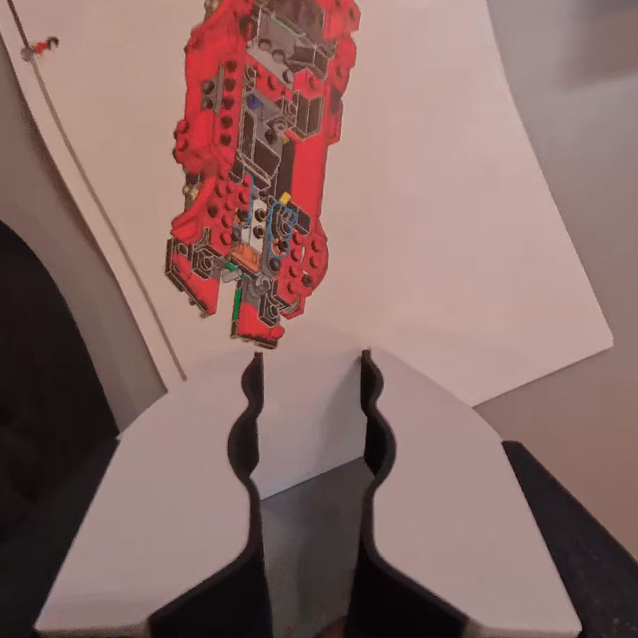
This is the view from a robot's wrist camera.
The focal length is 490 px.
(1) Which is closer to where the photo was taken from, point (488, 460) or point (136, 366)?
Solution: point (488, 460)
(2) Depth comparison between point (269, 557) and point (431, 420): which is farther?
Solution: point (269, 557)
(3) How far is point (155, 201) from where the picture was taken? Report lengths in millimeters. Number only.
Solution: 152
(4) How far away from the viewer does point (206, 126) sit? Report lengths in millimeters. Number only.
Solution: 154
(5) Need depth of point (468, 540) from the camera. Report lengths in millimeters. Number only.
Solution: 69
(6) I need the actual distance from point (269, 557) to point (431, 420), not the on-screen one. Report lengths in millimeters. Number only.
Solution: 79
(7) Tell me the distance between point (155, 201) and point (468, 540). Report lengths in millimeters. Number only.
Solution: 127
